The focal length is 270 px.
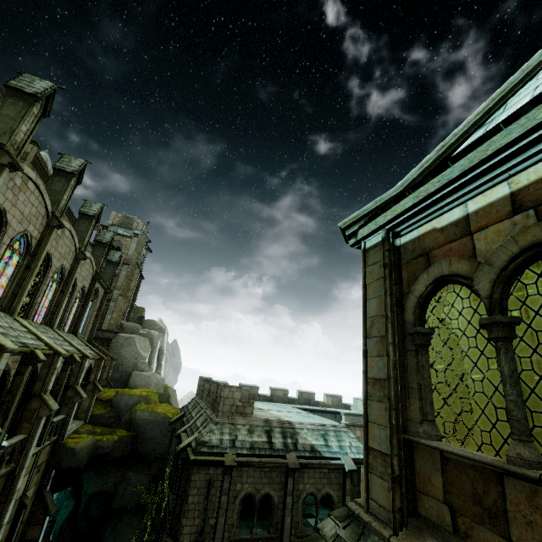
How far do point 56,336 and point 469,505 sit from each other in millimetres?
24023

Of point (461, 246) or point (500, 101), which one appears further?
point (500, 101)

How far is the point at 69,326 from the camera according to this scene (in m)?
25.5

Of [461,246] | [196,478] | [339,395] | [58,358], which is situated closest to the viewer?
[461,246]

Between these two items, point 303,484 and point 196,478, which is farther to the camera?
point 303,484

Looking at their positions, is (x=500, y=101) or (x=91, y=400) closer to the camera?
(x=500, y=101)

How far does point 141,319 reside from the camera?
150 feet

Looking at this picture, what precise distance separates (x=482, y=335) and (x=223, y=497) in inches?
626

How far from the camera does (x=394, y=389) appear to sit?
347 cm

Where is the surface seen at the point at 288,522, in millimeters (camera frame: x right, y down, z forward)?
(958, 13855, 14953)

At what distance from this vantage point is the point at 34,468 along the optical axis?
53.1ft

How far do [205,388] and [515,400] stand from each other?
25.1 meters

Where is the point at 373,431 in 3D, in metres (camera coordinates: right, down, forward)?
(1.37, 2.16, 3.64)

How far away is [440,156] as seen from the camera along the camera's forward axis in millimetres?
4754

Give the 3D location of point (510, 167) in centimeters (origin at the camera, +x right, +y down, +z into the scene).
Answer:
(249, -108, 282)

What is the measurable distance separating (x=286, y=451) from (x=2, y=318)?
16924mm

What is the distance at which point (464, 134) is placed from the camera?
473cm

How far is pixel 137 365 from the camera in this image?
3350 centimetres

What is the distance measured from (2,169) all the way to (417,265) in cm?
1677

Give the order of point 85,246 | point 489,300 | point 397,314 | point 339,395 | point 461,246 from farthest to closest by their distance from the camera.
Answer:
point 339,395 → point 85,246 → point 397,314 → point 461,246 → point 489,300

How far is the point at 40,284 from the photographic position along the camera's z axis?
18.4 metres

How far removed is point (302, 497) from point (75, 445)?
52.0 feet

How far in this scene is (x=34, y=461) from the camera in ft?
52.4
